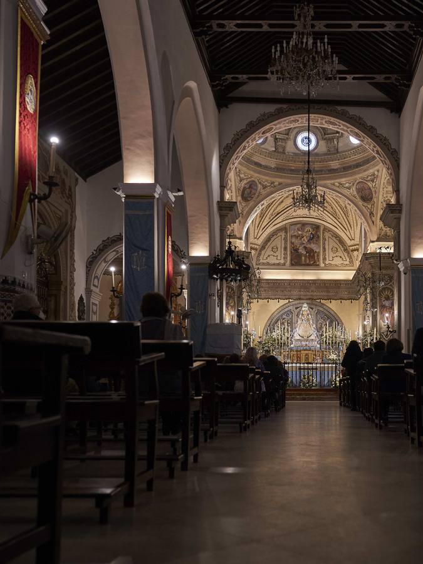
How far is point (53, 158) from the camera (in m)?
6.496
